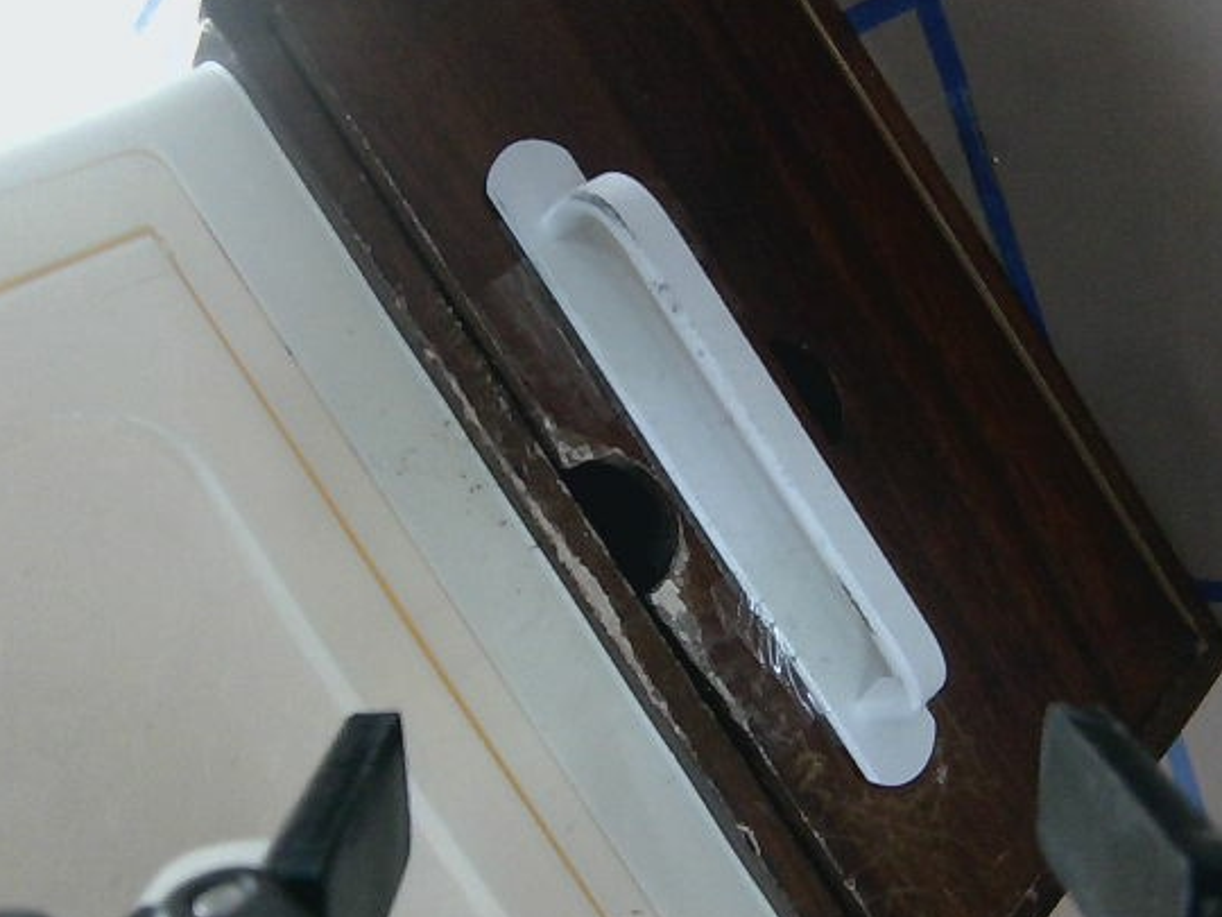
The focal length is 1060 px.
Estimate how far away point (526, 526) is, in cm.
27.7
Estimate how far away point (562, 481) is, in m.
0.28
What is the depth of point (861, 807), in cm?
28.9
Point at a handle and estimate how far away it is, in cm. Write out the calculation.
Pixel: (637, 297)
Edges: (531, 140), (925, 762)
Apparent span = √((925 − 531)² + (762 − 140)²) = 736 px
Physical span ≈ 20.4 cm
Distance = focal length × physical span / apparent span = 1060 × 20.4 / 736 = 29.4 cm
